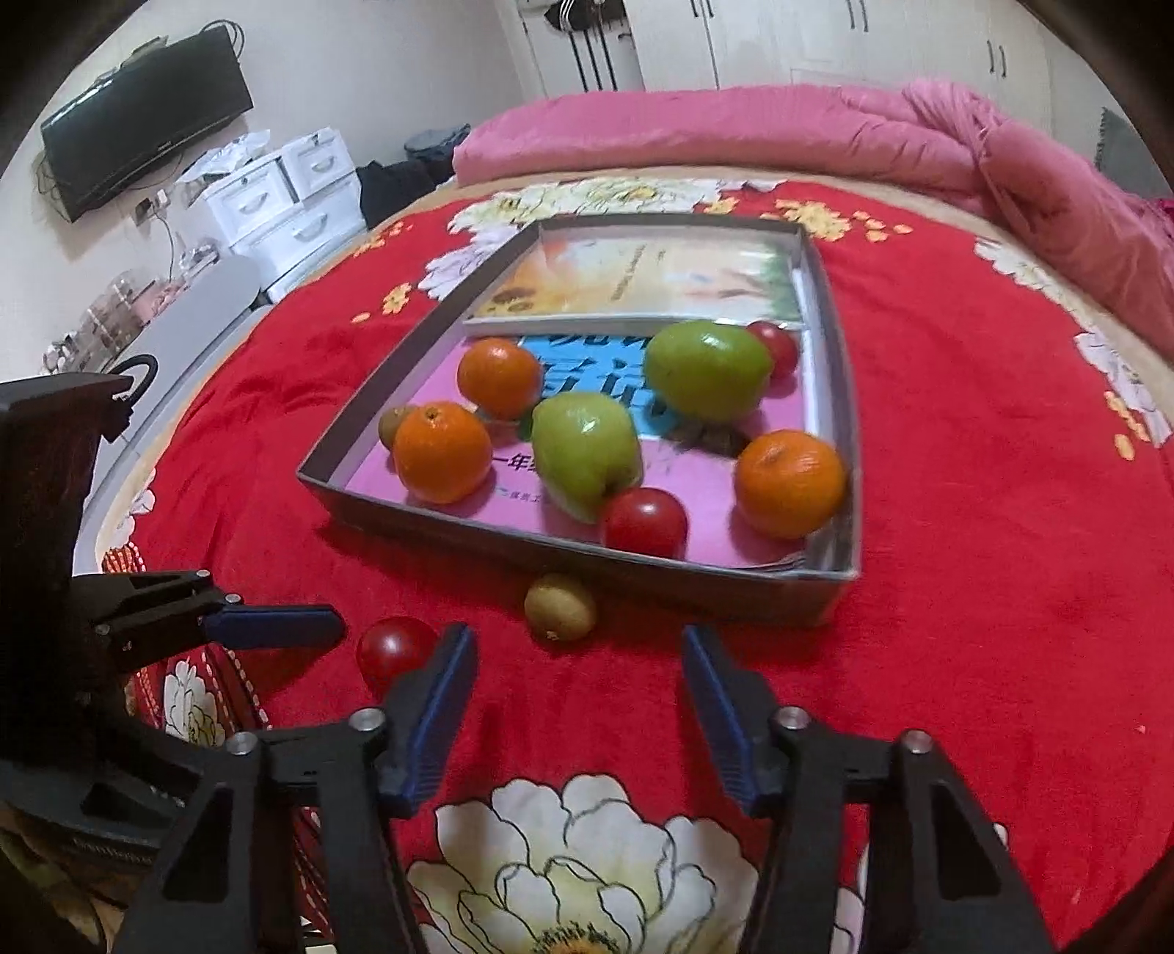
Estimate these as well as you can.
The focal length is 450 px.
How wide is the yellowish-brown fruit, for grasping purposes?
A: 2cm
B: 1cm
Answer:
A
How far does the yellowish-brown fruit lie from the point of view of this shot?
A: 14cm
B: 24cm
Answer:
A
